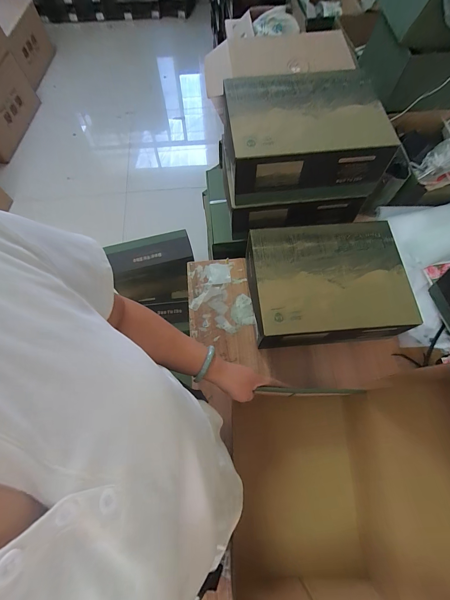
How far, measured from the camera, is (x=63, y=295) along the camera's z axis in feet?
0.76

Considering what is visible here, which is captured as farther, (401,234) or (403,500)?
(401,234)

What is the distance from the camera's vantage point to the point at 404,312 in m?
0.58

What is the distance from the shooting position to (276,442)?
2.074 feet

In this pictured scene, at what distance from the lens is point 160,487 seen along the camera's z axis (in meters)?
0.22

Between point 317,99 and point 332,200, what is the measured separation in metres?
0.21

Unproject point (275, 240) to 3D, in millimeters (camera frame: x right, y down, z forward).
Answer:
(114, -134, 642)

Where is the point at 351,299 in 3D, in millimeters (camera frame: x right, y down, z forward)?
(263, -1, 592)

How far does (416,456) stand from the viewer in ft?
1.48

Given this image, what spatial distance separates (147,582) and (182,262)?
941 mm

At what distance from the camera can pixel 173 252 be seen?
1.06m

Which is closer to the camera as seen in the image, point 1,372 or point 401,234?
point 1,372

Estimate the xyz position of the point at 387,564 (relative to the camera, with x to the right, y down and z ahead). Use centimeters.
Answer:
(26.2, 42.7, 45.8)

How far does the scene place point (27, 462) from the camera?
0.16 m

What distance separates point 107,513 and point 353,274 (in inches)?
23.04

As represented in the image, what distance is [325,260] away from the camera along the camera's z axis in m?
0.62

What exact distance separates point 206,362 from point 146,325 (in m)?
0.12

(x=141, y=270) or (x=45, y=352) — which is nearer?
(x=45, y=352)

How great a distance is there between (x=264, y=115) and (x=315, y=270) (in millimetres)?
347

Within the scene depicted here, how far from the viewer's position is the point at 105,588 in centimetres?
16.3

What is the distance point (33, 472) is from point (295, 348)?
596 mm

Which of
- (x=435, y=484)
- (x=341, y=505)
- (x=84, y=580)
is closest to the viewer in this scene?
(x=84, y=580)

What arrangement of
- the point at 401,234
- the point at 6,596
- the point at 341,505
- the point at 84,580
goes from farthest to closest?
the point at 401,234
the point at 341,505
the point at 84,580
the point at 6,596
